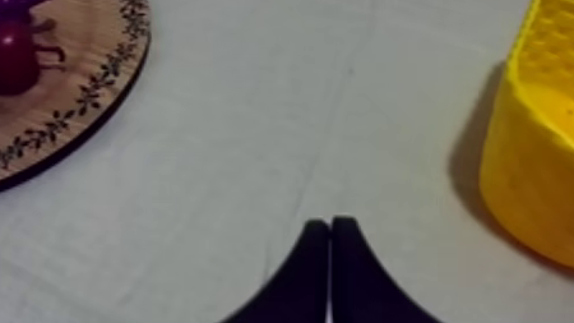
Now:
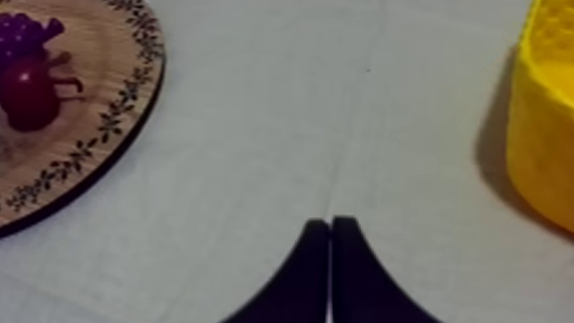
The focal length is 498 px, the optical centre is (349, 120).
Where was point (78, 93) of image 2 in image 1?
[59, 63]
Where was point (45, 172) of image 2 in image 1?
[18, 139]
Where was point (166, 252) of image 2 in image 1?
[134, 232]
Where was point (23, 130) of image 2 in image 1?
[0, 94]
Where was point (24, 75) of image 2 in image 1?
[8, 39]
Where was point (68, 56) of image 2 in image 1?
[53, 24]
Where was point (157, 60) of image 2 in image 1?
[142, 38]
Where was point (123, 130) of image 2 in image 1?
[101, 105]
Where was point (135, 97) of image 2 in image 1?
[117, 73]
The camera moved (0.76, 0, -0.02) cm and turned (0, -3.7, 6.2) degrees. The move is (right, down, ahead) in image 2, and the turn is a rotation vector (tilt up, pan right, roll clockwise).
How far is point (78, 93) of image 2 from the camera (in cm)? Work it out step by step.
Same point in image 1: (59, 63)
Lens distortion: too large to triangulate
Estimated depth: about 33.6 cm
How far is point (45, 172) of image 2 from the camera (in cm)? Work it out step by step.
Same point in image 1: (18, 139)
Lens distortion: too large to triangulate
Estimated depth: about 27.9 cm
